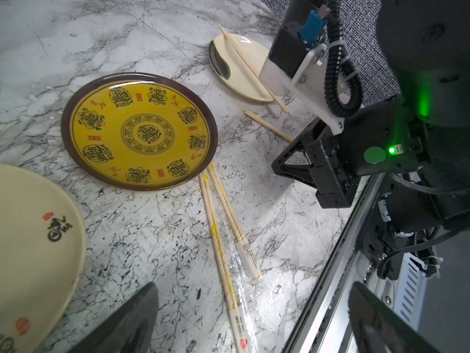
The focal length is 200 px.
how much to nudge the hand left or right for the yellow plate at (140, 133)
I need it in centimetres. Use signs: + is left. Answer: +12.2
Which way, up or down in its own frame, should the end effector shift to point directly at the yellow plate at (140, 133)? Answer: up
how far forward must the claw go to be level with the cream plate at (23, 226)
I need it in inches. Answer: 2.2
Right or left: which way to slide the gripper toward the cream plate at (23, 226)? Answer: left
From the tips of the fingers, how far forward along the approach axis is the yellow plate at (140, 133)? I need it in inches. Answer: 6.1
